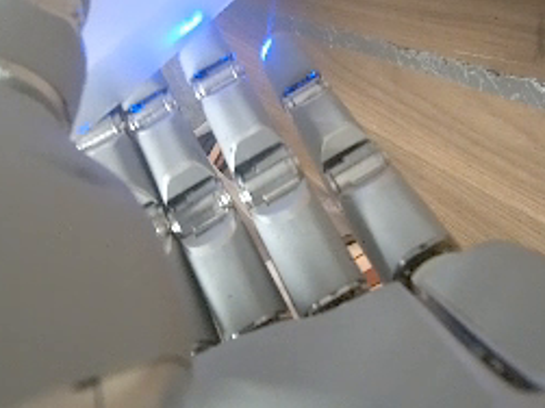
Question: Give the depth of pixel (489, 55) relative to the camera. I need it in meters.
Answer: Relative to the camera, pixel (489, 55) sits at a depth of 0.31 m.

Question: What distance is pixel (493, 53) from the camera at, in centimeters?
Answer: The camera sees pixel (493, 53) at a depth of 31 cm.

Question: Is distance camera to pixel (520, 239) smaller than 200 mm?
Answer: no

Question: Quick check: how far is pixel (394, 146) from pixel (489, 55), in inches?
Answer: distance from pixel (394, 146) to pixel (489, 55) is roughly 7 in

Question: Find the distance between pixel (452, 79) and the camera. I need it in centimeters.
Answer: Pixel (452, 79) sits 35 cm from the camera.

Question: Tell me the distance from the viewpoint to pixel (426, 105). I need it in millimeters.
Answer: Along the camera's viewing axis, pixel (426, 105) is 392 mm out.

